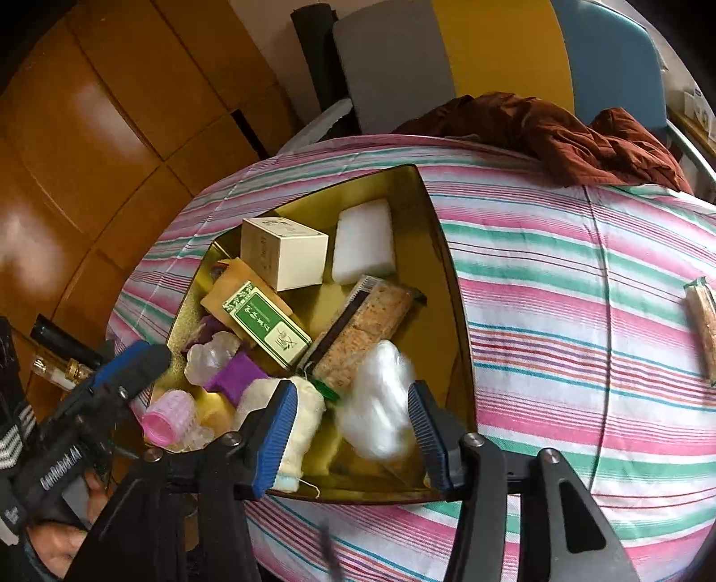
From where this photo was taken, how far away is the surface at (562, 417), in inches? Leave out the unit.
5
What's the range from the camera to the surface at (415, 290), in inches? Leave out the unit.
8
Depth comparison between the surface at (302, 394) and the surface at (182, 264): which is farther?
surface at (182, 264)
distance from camera to the surface at (490, 290), in inches? Leave out the unit.
8
depth from camera for the surface at (274, 250)
I need it in inches. Leave out the unit.
9
Based on this photo, what's the distance between the surface at (274, 250) and the surface at (415, 290), in inches? Leave out the unit.
5
depth of the surface at (289, 426)
I need it in inches. Leave out the unit.
4
